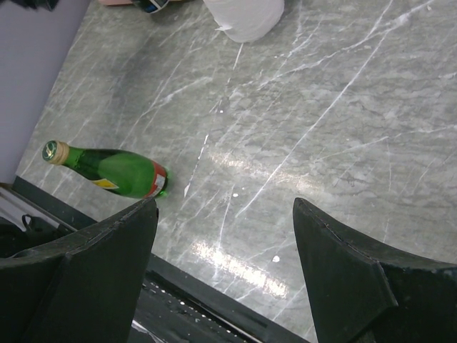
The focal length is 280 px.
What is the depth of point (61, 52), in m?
0.728
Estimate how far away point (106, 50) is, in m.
0.644
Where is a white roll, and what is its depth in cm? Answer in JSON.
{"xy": [245, 21], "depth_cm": 42.9}
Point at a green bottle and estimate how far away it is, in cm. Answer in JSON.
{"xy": [124, 173], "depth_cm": 39.2}
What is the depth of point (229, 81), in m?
0.471
